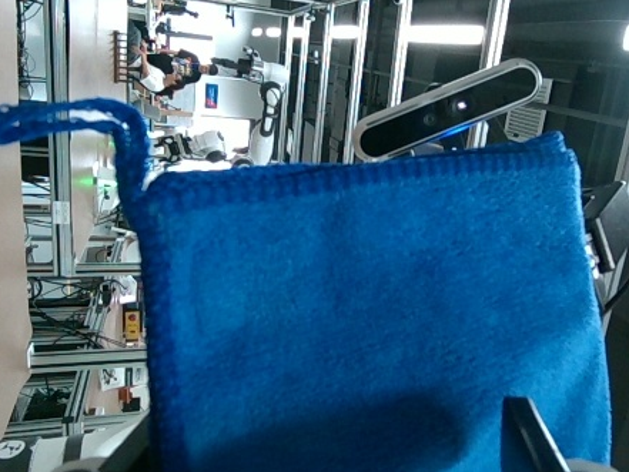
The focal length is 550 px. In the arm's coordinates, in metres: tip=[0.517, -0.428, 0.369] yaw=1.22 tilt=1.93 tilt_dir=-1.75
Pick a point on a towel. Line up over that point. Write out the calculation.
Towel: pixel (347, 315)
Where the gripper would land: left of the picture
Gap right in the picture ≈ 0.032 m
Gap up in the picture ≈ -0.037 m
Picture right, in the arm's axes = (cos(yaw), sin(yaw)) = (cos(1.22), sin(1.22)) = (0.344, 0.939)
Picture up, in the arm's axes = (-sin(yaw), cos(yaw)) = (-0.939, 0.344)
Move = gap right · picture right + gap up · picture up = 0.032 · (0.344, 0.939) + (-0.037) · (-0.939, 0.344) = (0.046, 0.017) m
Target = tip + move = (0.517, -0.428) + (0.046, 0.017) = (0.563, -0.411) m
Length of the move = √(0.046² + 0.017²) = 0.049 m
Lined up before the move (within 0.02 m)? 0.049 ≥ 0.02, so no
